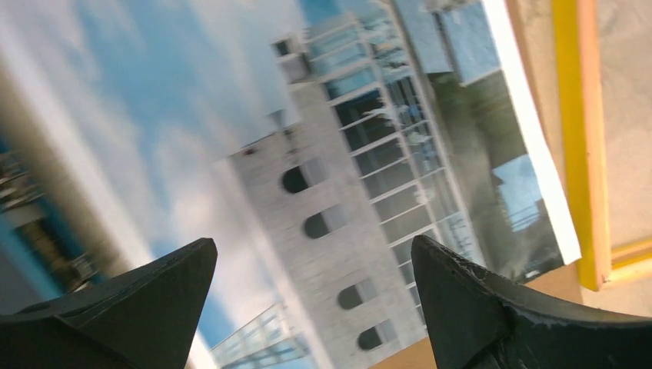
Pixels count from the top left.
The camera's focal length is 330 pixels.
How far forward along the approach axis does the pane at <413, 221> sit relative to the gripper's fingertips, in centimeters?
6.1
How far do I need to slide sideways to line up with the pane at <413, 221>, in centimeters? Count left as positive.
-6.7
